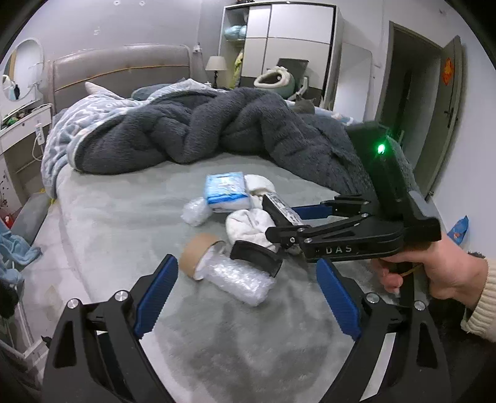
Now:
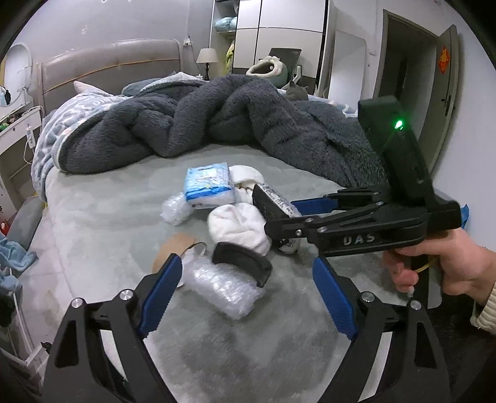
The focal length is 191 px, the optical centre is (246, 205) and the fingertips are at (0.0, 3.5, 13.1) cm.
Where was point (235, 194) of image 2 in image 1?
[250, 201]
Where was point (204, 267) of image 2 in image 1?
[223, 262]
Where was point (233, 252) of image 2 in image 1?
[248, 250]
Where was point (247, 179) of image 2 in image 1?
[260, 187]
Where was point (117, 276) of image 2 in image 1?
[140, 270]
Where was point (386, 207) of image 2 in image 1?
[369, 219]
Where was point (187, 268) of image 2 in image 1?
[208, 263]
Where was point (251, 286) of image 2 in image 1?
[266, 276]
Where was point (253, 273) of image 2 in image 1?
[265, 267]
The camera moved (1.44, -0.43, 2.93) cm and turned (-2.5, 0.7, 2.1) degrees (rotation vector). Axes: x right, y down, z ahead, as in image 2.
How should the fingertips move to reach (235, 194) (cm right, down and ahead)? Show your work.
Match in image 1: (250, 201)
Lens distortion: small
Corrected for the turn = (250, 201) rotated by (2.5, -0.7, -2.1) degrees = (247, 193)
Parallax in x = 247 - 235 = 12 px
Pixels from centre = 247 - 246 = 1 px
Depth = (focal length * move right - pixels from centre * move ahead) / parallax = (191 * 1.44 - 1 * 2.93) / 12 = (275.04 - 2.93) / 12 = 272.11 / 12 = 22.7 cm
Right of the camera = (x - centre x) * depth / focal length = (235 - 246) * 22.7 / 191 = -1.3 cm
Down from the camera = (y - centre y) * depth / focal length = (194 - 205) * 22.7 / 191 = -1.3 cm
Offset = (right, down, depth) - fingertips = (-1.3, -1.3, 22.7) - (0.0, 3.5, 13.1) = (-1.3, -4.8, 9.6) cm
If I closed now, would that point be between the fingertips? no
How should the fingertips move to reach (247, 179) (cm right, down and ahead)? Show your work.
Match in image 1: (260, 187)
Lens distortion: small
Corrected for the turn = (260, 187) rotated by (2.5, -0.7, -2.1) degrees = (257, 178)
Parallax in x = 257 - 247 = 10 px
Pixels from centre = 257 - 246 = 11 px
Depth = (focal length * move right - pixels from centre * move ahead) / parallax = (191 * 1.44 - 11 * 2.93) / 10 = (275.04 - 32.23) / 10 = 242.81 / 10 = 24.3 cm
Right of the camera = (x - centre x) * depth / focal length = (247 - 246) * 24.3 / 191 = 0.1 cm
Down from the camera = (y - centre y) * depth / focal length = (179 - 205) * 24.3 / 191 = -3.3 cm
Offset = (right, down, depth) - fingertips = (0.1, -3.3, 24.3) - (0.0, 3.5, 13.1) = (0.1, -6.8, 11.2) cm
If I closed now, would that point be between the fingertips? no
